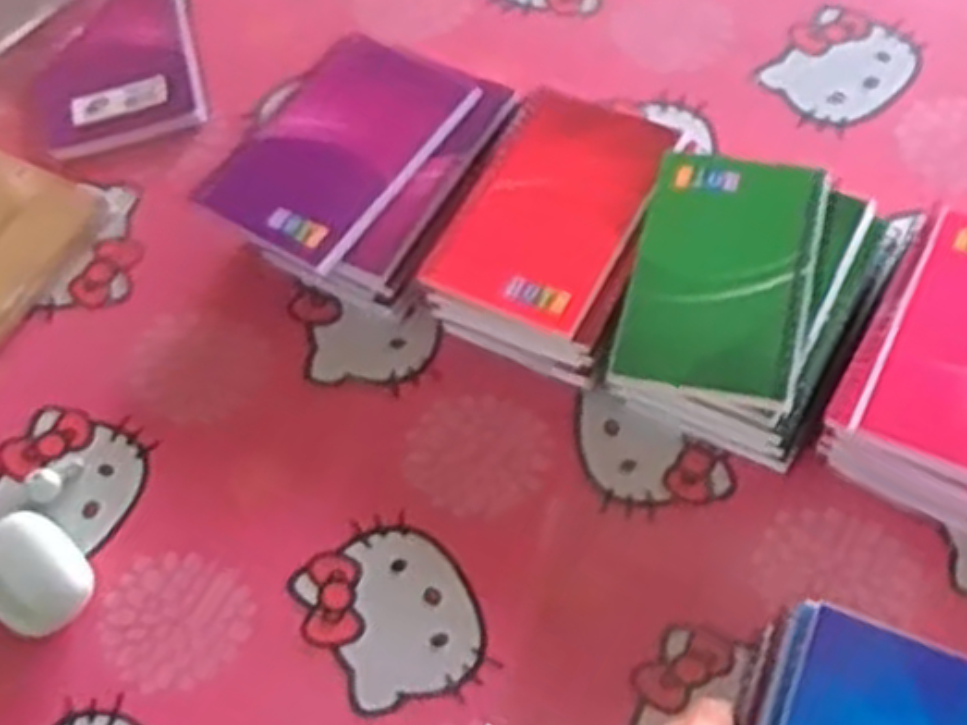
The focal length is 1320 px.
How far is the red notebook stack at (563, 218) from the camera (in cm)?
65.5
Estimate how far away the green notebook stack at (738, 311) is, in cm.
63.1
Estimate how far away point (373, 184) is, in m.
0.656
